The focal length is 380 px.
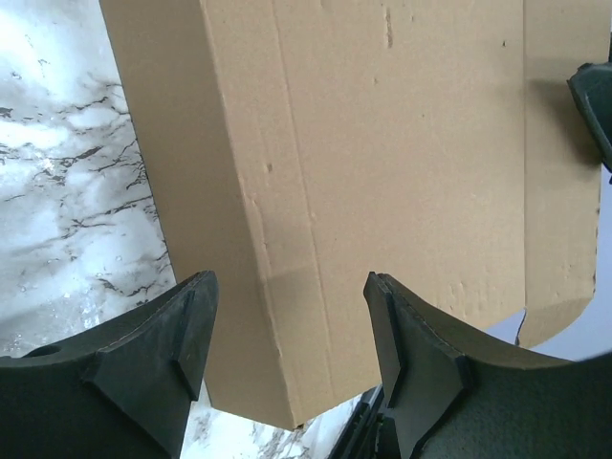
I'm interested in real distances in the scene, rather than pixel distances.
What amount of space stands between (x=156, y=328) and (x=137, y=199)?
0.111 metres

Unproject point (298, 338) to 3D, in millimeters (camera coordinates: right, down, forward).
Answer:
(-5, 51, 182)

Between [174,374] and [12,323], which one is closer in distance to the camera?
[174,374]

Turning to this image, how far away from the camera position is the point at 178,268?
200 mm

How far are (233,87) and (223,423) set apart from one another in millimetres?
200

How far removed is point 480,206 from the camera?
8.98 inches

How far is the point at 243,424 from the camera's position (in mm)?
254

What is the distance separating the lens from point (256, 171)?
0.517ft

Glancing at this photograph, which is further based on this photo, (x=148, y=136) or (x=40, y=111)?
(x=148, y=136)

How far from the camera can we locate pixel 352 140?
0.178 metres

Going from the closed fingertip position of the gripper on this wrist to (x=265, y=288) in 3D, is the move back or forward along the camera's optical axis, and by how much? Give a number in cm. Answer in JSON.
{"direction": "forward", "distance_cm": 2.0}

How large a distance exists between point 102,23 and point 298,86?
0.317 feet

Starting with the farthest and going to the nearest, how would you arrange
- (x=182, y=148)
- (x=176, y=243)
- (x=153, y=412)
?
(x=176, y=243), (x=182, y=148), (x=153, y=412)

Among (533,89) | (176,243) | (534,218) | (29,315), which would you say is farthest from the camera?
(534,218)

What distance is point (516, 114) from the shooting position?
0.227 meters

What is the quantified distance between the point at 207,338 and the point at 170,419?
0.123 ft

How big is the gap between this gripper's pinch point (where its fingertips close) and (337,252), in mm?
42

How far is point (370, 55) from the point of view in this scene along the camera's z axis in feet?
0.577

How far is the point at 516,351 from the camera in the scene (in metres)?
0.073

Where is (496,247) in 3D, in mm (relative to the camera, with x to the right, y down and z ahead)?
(122, 8, 242)

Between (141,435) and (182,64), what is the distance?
13.3cm

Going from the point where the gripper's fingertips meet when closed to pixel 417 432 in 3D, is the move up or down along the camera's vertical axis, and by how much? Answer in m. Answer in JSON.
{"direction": "down", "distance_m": 0.029}

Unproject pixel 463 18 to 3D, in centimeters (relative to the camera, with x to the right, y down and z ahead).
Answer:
(8.2, -11.5, 19.7)

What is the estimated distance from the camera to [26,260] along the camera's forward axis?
0.458 ft

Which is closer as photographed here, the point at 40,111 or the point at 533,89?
the point at 40,111

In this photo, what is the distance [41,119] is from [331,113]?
11.8 cm

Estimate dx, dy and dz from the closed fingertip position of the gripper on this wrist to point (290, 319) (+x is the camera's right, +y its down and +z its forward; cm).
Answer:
(-0.2, 2.2, 2.9)
